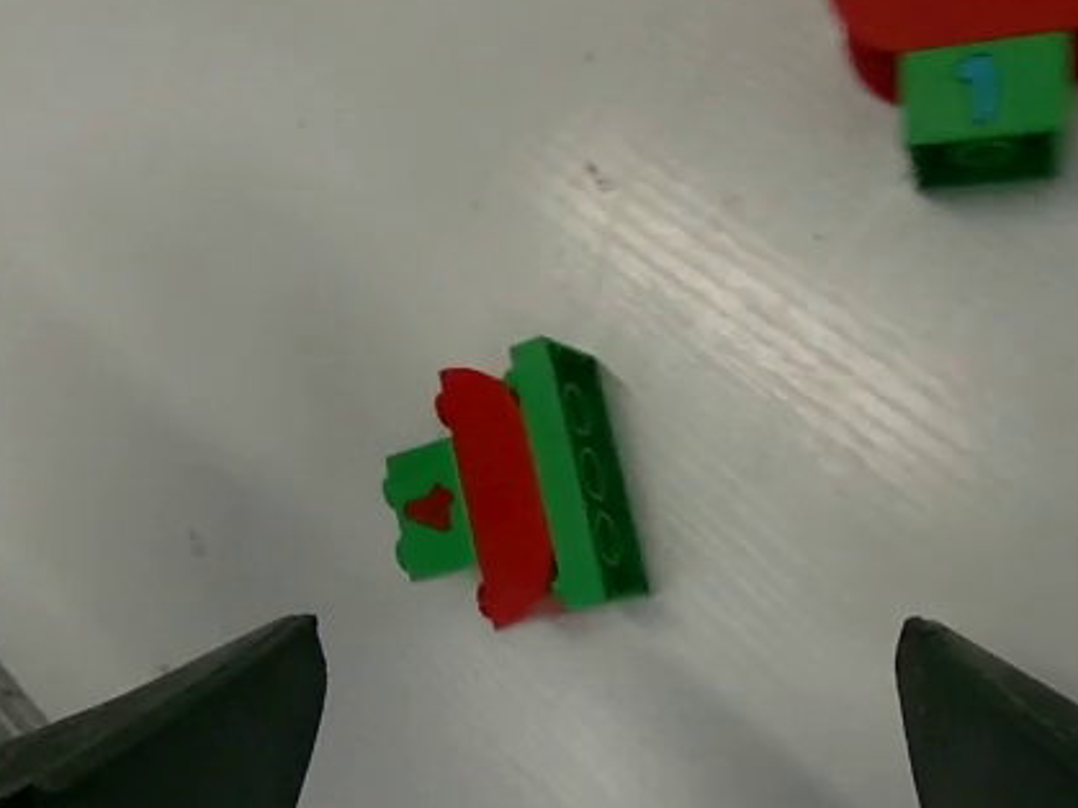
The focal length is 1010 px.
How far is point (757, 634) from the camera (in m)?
0.244
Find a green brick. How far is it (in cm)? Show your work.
Pixel: (986, 106)
Edge pixels: (904, 120), (1070, 103)
Size in the image = √((1070 - 904)² + (120 - 103)²) = 167 px
True size ≈ 3.1 cm
Depth = focal length · true size / size in the image = 1010 · 3.1 / 167 = 18.7 cm
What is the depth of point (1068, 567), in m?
0.221
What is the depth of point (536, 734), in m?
0.264
